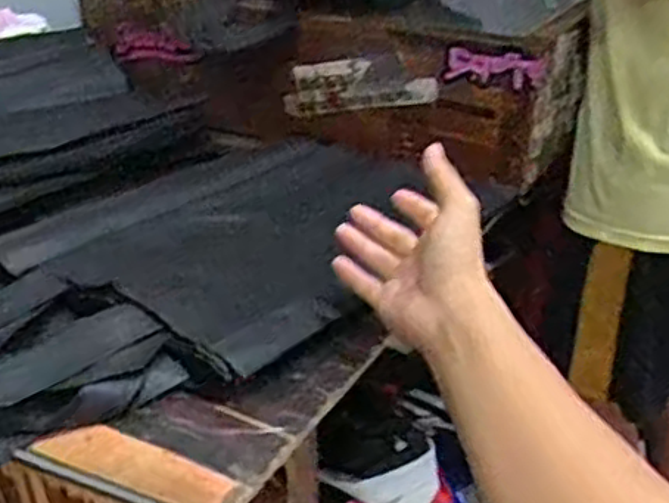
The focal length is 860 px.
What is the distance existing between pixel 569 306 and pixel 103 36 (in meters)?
0.70

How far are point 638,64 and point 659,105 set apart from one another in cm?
5.2

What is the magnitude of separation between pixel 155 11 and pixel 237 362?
25.41 inches

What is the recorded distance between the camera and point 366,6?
95.5 centimetres

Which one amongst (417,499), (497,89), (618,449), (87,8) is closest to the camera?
(618,449)

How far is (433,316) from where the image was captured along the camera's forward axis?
0.50m

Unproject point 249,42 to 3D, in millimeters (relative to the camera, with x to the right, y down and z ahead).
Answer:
(-102, -252, 1033)

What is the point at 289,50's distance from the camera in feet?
3.32

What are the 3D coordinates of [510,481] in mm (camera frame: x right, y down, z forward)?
(86, 112, 424)

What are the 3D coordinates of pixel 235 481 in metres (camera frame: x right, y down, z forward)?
(-0.056, 0.130, 0.495)

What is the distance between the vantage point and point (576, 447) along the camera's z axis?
41.4 cm

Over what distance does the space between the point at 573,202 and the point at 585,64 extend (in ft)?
0.55

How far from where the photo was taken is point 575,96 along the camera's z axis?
3.406 feet

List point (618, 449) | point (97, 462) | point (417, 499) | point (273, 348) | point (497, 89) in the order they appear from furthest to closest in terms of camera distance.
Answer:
point (417, 499) > point (497, 89) > point (273, 348) > point (97, 462) > point (618, 449)

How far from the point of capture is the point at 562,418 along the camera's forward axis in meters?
0.42

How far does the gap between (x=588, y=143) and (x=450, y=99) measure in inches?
8.32

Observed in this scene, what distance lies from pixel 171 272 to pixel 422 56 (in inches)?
16.04

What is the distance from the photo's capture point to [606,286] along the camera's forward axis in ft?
3.41

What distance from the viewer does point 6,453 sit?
0.53m

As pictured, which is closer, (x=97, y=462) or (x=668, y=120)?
(x=97, y=462)

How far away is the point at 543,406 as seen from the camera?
43.2 centimetres

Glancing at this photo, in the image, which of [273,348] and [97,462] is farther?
[273,348]
